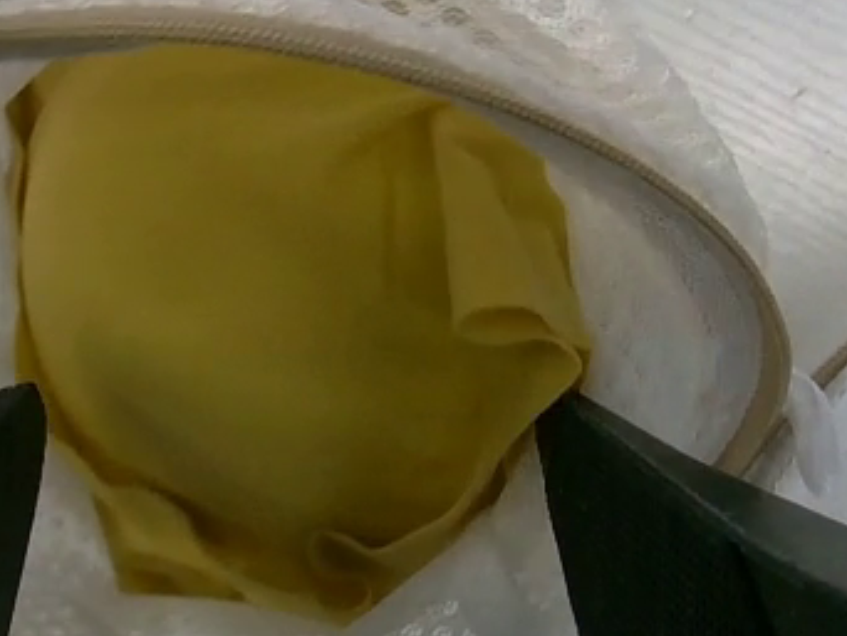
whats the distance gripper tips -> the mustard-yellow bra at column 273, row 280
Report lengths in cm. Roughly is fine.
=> Around 2 centimetres, I'd say.
